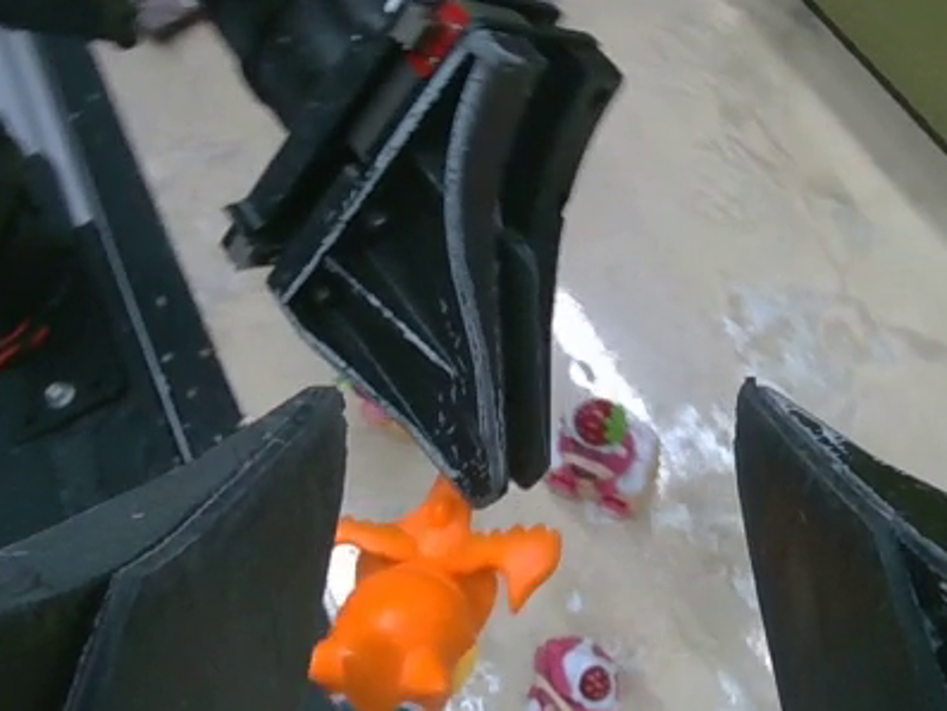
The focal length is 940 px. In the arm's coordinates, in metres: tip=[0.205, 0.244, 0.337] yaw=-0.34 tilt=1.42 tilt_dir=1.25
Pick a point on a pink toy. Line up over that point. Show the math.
Pink toy: at (571, 697)
Where the gripper would land: (633, 690)
Error right in the image: about -0.023 m
Error up in the image: about -0.009 m
Image right, in the arm's axes = (cos(yaw), sin(yaw)) = (cos(-0.34), sin(-0.34)) = (0.943, -0.333)
Image up, in the arm's axes = (-sin(yaw), cos(yaw)) = (0.333, 0.943)
Move = error right * image right + error up * image up = -0.023 * (0.943, -0.333) + (-0.009) * (0.333, 0.943) = (-0.025, -0.001) m
Goal = tip + move = (0.205, 0.244) + (-0.025, -0.001) = (0.180, 0.243) m
Length of the move = sqrt((-0.025)^2 + (-0.001)^2) = 0.025 m
Lined up before moving (within 0.02 m)? 0.025 >= 0.02, so no
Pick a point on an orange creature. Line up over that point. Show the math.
Orange creature: at (392, 662)
Where the gripper would land: (633, 690)
Error right in the image: about -0.047 m
Error up in the image: about -0.024 m, after correcting for the viewing angle (in raw pixels, the point is above the landing spot)
Image right, in the arm's axes = (cos(yaw), sin(yaw)) = (cos(-0.34), sin(-0.34)) = (0.943, -0.333)
Image up, in the arm's axes = (-sin(yaw), cos(yaw)) = (0.333, 0.943)
Move = error right * image right + error up * image up = -0.047 * (0.943, -0.333) + (-0.024) * (0.333, 0.943) = (-0.052, -0.007) m
Goal = tip + move = (0.205, 0.244) + (-0.052, -0.007) = (0.153, 0.237) m
Length of the move = sqrt((-0.052)^2 + (-0.007)^2) = 0.052 m
Lined up before moving (within 0.02 m)? 0.052 >= 0.02, so no
